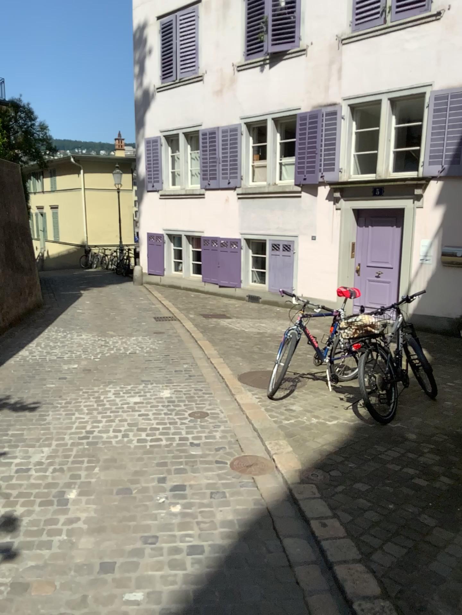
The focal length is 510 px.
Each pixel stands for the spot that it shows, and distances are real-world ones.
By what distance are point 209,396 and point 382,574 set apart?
8.82 ft

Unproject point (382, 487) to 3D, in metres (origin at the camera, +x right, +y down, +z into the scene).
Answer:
(0.91, 1.10, 3.07)

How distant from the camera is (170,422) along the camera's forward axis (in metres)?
4.12

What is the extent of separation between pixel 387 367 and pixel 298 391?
3.01 feet

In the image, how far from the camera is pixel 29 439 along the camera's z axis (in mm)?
3750

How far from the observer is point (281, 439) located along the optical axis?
3801 millimetres

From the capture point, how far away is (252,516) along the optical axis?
2779 mm

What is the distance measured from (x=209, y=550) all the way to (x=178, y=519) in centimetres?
32

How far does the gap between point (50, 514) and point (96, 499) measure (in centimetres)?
26

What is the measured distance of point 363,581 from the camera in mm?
2225

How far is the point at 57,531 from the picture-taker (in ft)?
8.47

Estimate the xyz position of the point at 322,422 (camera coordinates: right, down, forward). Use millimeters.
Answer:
(736, 955, 4145)

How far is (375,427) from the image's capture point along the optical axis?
4074 mm

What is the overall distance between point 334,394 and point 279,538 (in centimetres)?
247

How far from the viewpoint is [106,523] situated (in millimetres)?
2658

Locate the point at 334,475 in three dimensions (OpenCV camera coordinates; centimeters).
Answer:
(65, 108, 322)

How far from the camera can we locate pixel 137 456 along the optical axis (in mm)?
3484
